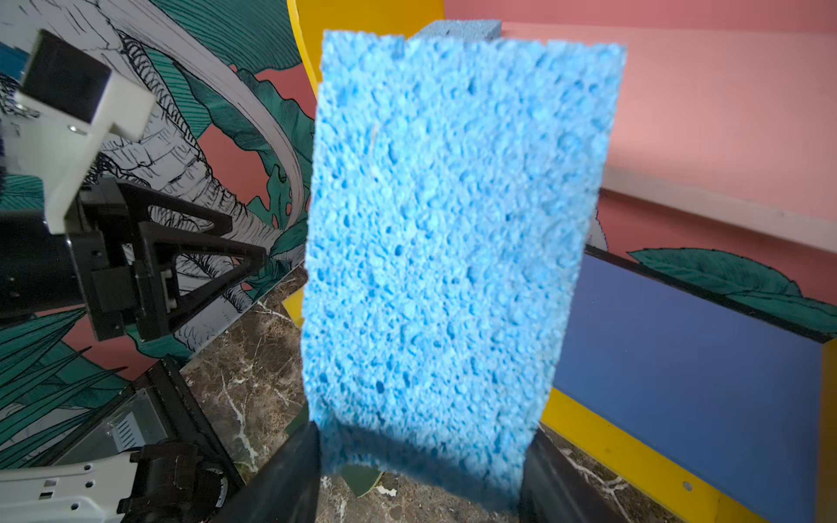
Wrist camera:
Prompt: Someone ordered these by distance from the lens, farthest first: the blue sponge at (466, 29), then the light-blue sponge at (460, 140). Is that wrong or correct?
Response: correct

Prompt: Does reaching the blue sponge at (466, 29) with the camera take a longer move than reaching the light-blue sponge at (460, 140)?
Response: yes

